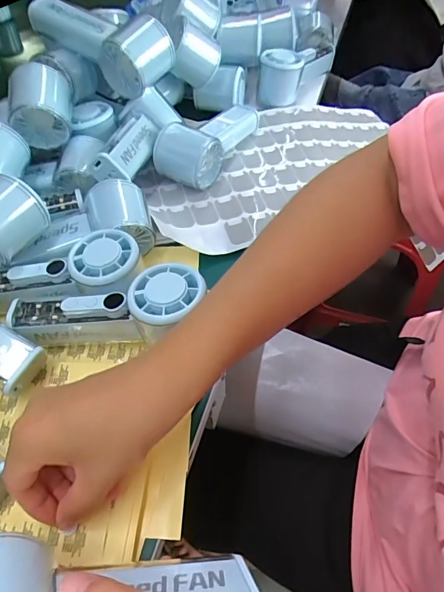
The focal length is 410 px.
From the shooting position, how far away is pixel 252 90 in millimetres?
630

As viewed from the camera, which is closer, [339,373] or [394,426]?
[394,426]

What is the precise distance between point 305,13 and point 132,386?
668 millimetres

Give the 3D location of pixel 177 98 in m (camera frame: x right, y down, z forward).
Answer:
(-0.062, -0.276, 0.579)

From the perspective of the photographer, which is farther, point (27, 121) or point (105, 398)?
point (27, 121)

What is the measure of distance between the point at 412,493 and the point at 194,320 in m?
0.258

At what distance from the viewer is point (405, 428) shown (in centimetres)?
37.0

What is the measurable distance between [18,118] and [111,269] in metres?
0.192

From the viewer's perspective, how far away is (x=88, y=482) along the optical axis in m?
0.224

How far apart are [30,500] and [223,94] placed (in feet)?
1.617

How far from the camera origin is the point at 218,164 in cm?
45.1

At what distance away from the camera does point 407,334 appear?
19.51 inches

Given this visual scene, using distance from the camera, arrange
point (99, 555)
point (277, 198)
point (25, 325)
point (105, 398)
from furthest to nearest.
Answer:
point (277, 198) > point (25, 325) > point (99, 555) > point (105, 398)

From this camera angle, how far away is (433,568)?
329mm

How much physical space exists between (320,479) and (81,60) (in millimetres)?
552

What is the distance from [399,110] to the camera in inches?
29.77

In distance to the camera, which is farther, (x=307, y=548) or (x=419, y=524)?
(x=307, y=548)

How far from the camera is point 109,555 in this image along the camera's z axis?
0.248 metres

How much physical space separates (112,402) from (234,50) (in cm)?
50.0

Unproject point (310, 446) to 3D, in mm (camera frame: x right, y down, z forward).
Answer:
(110, 186, 504)

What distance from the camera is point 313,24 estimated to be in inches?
24.69

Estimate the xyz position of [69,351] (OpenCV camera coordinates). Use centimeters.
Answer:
(-12.4, 4.5, 33.0)

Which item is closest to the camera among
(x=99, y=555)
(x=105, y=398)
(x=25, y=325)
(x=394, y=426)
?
(x=105, y=398)
